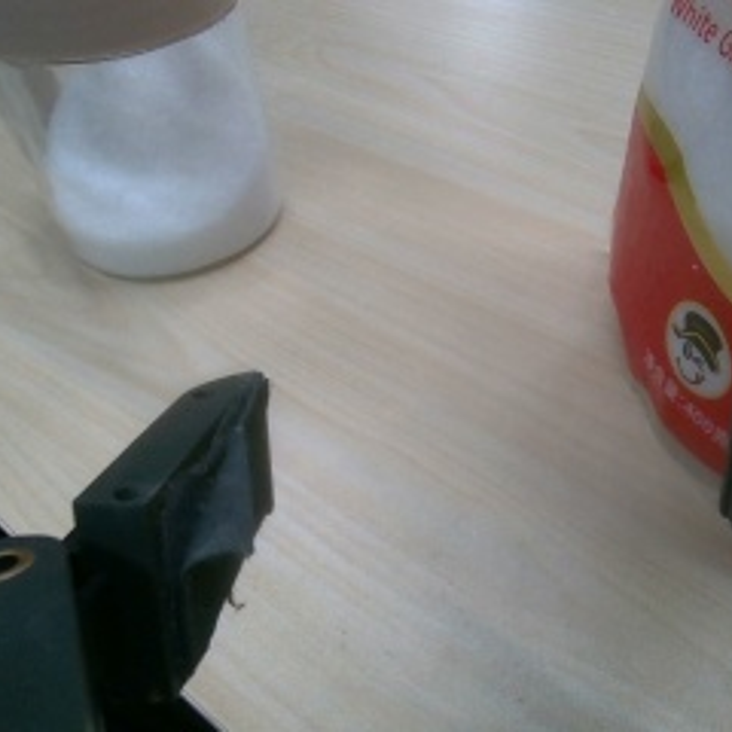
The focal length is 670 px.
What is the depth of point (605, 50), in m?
0.345
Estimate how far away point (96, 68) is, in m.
0.174
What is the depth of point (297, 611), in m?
0.151
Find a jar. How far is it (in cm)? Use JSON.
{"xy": [120, 83], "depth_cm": 17.8}
